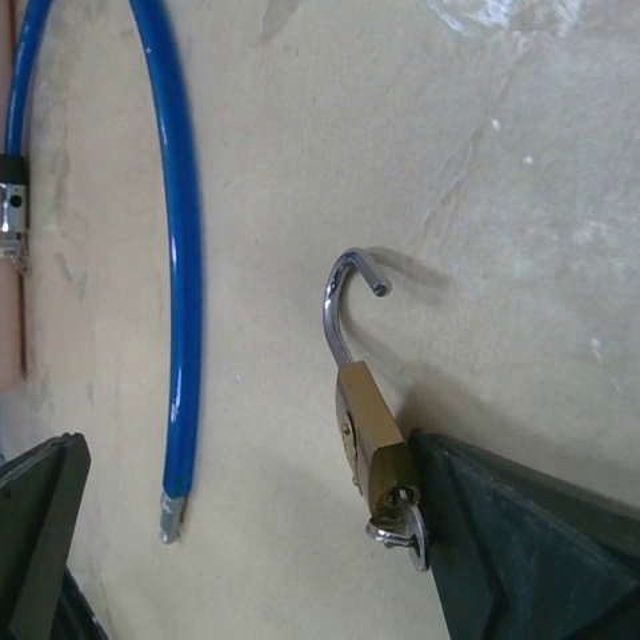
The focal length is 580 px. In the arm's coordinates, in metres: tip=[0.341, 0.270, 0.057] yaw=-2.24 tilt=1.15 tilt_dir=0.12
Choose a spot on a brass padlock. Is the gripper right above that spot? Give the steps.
Brass padlock: pixel (370, 435)
Going straight down, the gripper lands at: (337, 414)
Offset right in the image ≈ 0.024 m
Offset up in the image ≈ 0.001 m
Image right, in the arm's axes = (cos(yaw), sin(yaw)) = (cos(-2.24), sin(-2.24)) = (-0.620, -0.784)
Image up, in the arm's axes = (-sin(yaw), cos(yaw)) = (0.784, -0.620)
Move = offset right × image right + offset up × image up = 0.024 × (-0.620, -0.784) + 0.001 × (0.784, -0.620) = (-0.014, -0.019) m
New position = tip + move = (0.341, 0.270) + (-0.014, -0.019) = (0.327, 0.251) m
Distance to move = √((-0.014)² + (-0.019)²) = 0.024 m
Lined up (within 0.02 m)? 0.024 ≥ 0.02, so no
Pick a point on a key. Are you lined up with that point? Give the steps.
Key: pixel (400, 527)
Going straight down, the gripper lands at: (337, 414)
Offset right in the image ≈ 0.029 m
Offset up in the image ≈ -0.022 m
Image right, in the arm's axes = (cos(yaw), sin(yaw)) = (cos(-2.24), sin(-2.24)) = (-0.620, -0.784)
Image up, in the arm's axes = (-sin(yaw), cos(yaw)) = (0.784, -0.620)
Move = offset right × image right + offset up × image up = 0.029 × (-0.620, -0.784) + (-0.022) × (0.784, -0.620) = (-0.035, -0.009) m
New position = tip + move = (0.341, 0.270) + (-0.035, -0.009) = (0.306, 0.261) m
Distance to move = √((-0.035)² + (-0.009)²) = 0.036 m
Lined up (within 0.02 m)? 0.036 ≥ 0.02, so no
